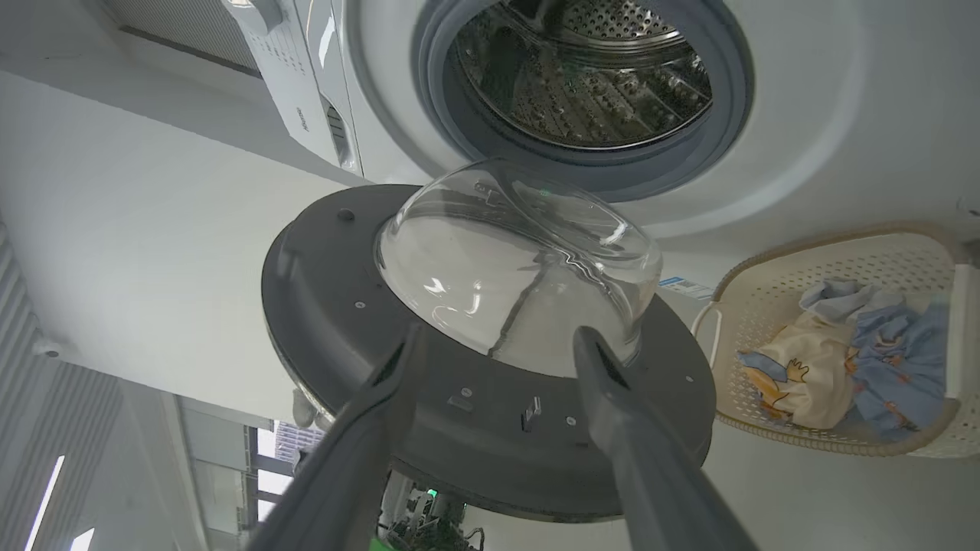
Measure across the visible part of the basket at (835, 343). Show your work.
Actual size ≈ 22.8 cm
Opposite edges: (835, 236), (835, 451)
Size in pixels = 451 - 236 = 215 px
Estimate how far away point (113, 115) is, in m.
1.033
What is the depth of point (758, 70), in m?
0.275
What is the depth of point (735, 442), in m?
0.578
